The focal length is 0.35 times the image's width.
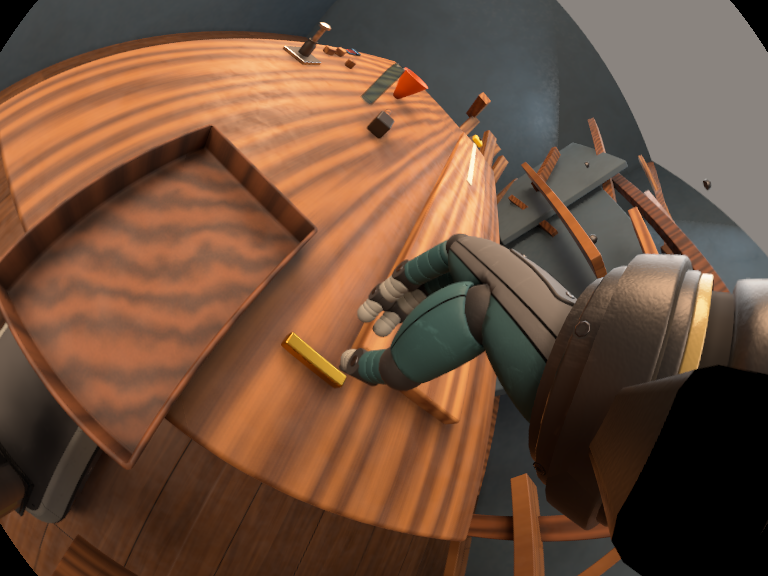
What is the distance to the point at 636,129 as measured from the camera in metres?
1.811

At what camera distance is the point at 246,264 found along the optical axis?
26.0cm

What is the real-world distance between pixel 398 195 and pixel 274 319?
385 millimetres

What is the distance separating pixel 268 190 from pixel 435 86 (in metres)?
3.224

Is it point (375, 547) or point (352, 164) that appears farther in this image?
point (375, 547)

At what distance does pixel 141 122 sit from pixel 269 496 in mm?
1057

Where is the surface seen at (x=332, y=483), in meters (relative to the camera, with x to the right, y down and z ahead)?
(-0.053, 0.202, 0.227)

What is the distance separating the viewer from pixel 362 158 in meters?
0.507

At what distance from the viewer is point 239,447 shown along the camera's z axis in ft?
0.614

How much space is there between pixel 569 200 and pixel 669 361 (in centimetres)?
190.4

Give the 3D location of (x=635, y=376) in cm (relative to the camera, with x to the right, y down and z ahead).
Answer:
(3.5, 1.2, 2.5)

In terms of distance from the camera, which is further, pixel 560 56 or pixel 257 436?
pixel 560 56

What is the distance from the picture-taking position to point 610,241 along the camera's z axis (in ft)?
3.397

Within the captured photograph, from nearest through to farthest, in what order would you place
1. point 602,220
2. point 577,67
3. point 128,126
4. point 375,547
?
point 128,126
point 375,547
point 602,220
point 577,67

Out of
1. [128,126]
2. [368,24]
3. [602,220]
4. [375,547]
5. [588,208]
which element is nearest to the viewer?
[128,126]

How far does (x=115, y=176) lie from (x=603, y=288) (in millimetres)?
336

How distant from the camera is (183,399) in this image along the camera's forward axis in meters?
0.172

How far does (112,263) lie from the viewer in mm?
156

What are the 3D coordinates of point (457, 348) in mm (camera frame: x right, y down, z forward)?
(22, 18, 78)

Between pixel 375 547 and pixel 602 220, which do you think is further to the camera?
pixel 602 220

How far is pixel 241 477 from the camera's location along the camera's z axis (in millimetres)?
661

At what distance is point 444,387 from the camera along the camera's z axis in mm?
359

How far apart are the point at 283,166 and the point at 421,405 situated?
0.392 meters
